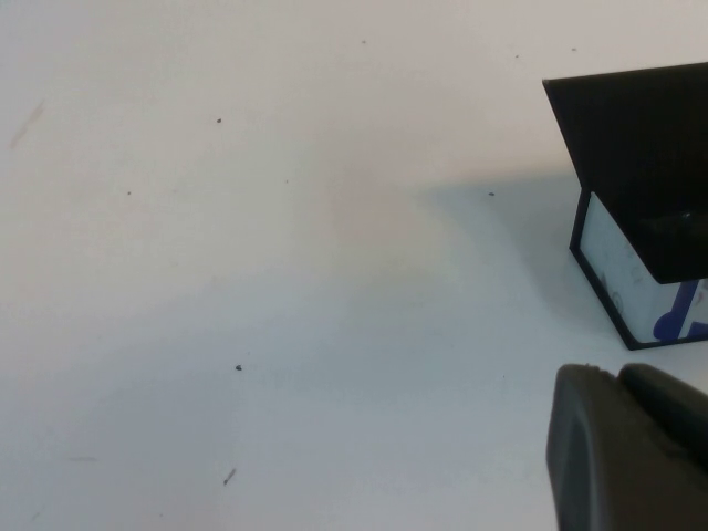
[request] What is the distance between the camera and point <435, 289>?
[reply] 355 millimeters
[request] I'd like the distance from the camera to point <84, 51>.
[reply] 613 millimeters
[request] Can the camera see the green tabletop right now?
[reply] no
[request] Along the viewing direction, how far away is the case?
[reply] 312 millimeters
